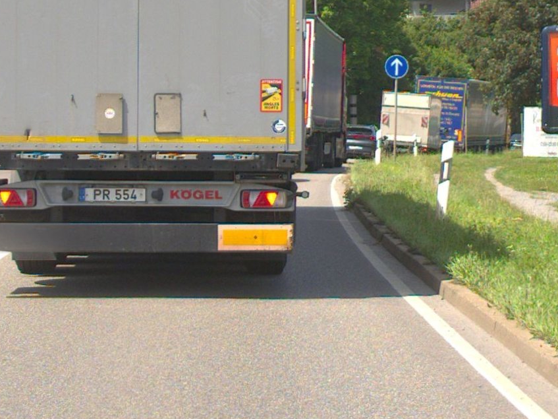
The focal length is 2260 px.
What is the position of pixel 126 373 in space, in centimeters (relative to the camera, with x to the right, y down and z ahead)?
(-86, 92, 1280)

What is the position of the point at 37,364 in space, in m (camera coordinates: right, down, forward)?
(-1.42, 0.90, 13.26)

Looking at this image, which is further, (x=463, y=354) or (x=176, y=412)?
(x=463, y=354)

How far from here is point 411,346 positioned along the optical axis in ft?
47.0

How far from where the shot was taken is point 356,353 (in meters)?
13.8

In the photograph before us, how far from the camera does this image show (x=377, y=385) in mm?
12340

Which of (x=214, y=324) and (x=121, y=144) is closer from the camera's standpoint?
(x=214, y=324)

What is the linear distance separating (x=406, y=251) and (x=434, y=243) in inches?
87.5

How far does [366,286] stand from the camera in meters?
19.0

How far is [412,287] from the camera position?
18964 millimetres

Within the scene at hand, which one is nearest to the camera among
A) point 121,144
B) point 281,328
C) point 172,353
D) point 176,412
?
point 176,412

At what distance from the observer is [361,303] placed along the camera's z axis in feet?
56.8

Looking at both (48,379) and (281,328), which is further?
(281,328)

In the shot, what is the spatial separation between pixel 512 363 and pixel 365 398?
6.30 ft

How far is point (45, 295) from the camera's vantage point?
58.1 ft

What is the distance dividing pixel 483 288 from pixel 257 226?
5.82 ft

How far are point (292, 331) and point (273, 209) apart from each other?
2021 millimetres

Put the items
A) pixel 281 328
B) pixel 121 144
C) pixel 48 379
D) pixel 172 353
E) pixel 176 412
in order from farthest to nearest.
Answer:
pixel 121 144 > pixel 281 328 > pixel 172 353 > pixel 48 379 > pixel 176 412

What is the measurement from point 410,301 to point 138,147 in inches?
96.5

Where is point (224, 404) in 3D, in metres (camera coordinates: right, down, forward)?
(-0.28, 0.98, 11.49)

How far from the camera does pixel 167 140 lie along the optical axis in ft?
55.5

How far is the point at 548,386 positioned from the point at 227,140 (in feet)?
16.9

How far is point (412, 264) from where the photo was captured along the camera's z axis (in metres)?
21.4
